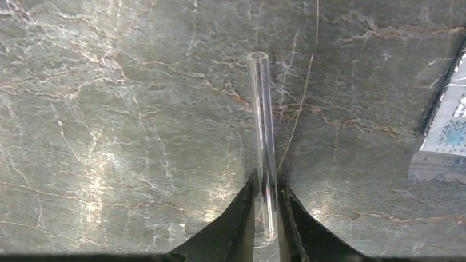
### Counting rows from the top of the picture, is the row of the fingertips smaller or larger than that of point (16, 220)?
Smaller.

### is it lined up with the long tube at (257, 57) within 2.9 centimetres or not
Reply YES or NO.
NO

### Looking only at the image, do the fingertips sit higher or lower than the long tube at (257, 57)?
Lower.

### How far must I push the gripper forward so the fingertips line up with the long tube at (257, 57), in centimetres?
1.4 centimetres.

